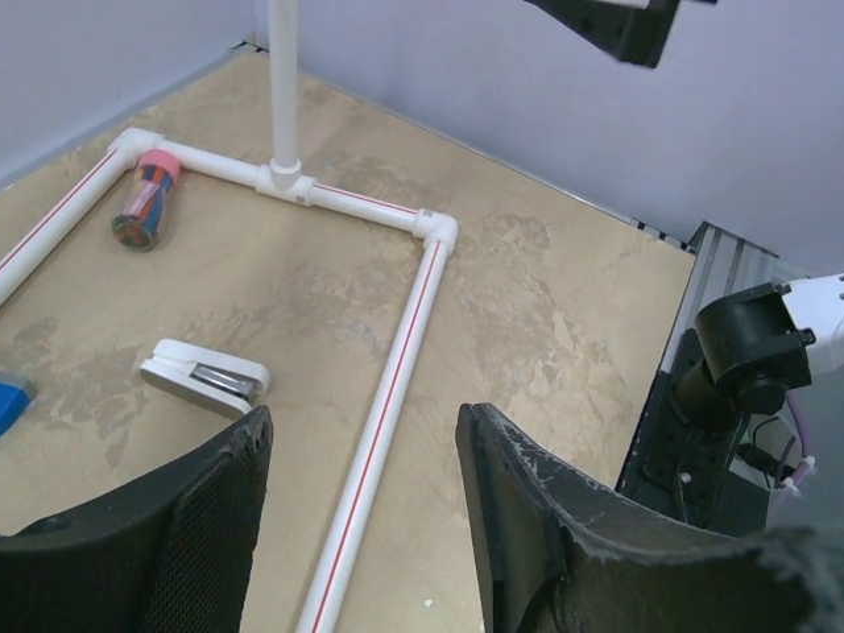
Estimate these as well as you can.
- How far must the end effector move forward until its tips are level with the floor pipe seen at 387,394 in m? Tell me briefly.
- 0.211 m from the fingertips.
